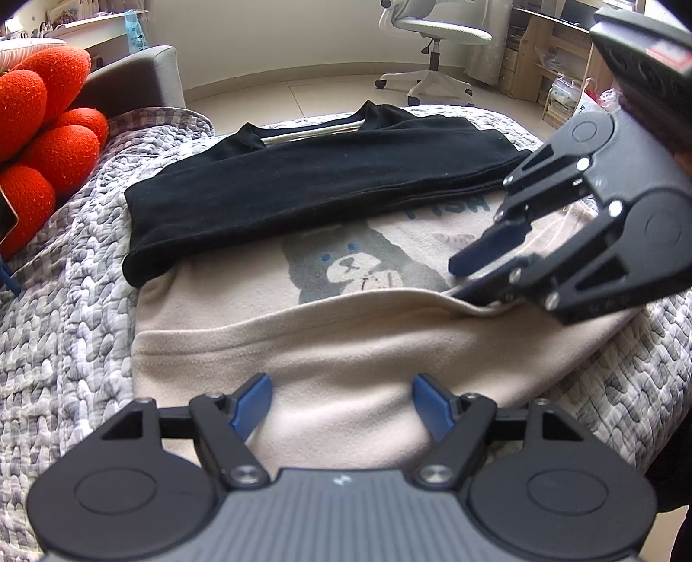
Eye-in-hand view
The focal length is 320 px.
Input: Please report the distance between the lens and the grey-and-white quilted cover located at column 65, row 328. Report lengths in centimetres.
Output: 18.6
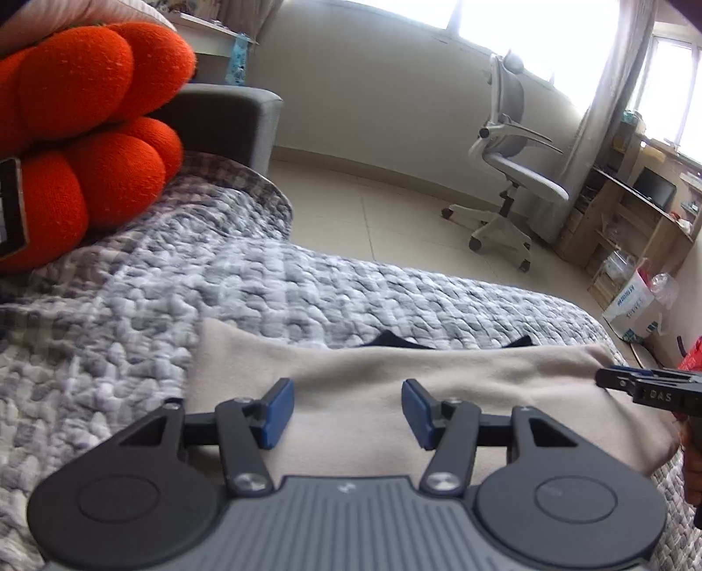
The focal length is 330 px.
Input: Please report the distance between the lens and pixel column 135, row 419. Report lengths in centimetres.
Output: 14.5
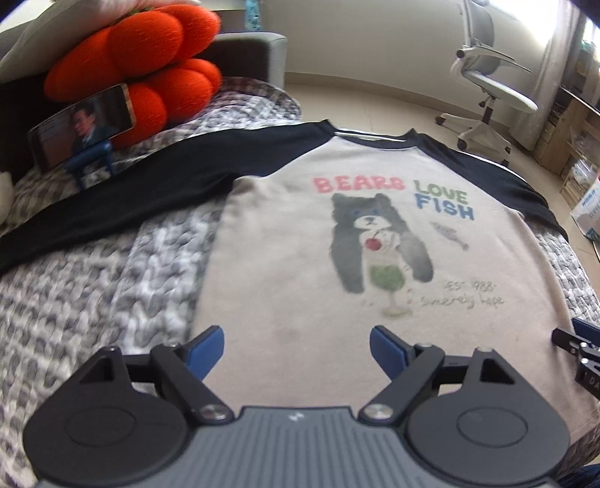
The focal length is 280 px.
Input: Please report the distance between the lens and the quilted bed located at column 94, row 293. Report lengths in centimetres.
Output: 22.0
